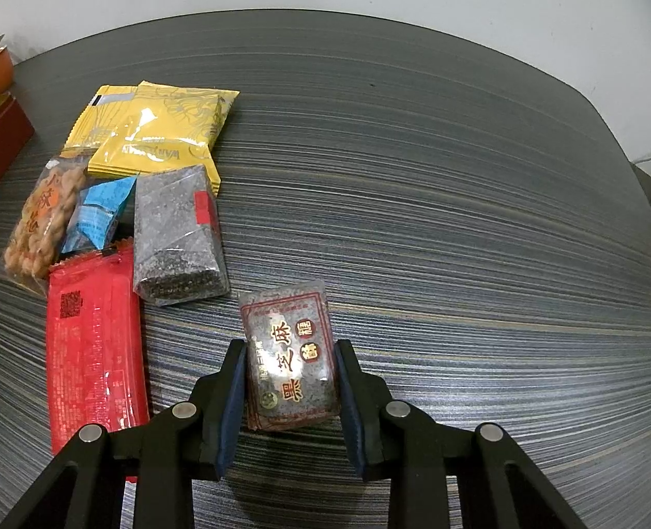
Judging by depth only, is the point at [184, 426] nearer to the viewer than the point at [306, 216]? yes
How far does the point at [444, 295] lie from the point of view of this shot in mm? No need to be exact. 148 mm
What is the depth value of the point at [61, 218] in mm? No need to be exact. 127 mm
Tell me the distance from the viewpoint to the point at [406, 174]. Measure in mm. No need to be exact. 181 mm
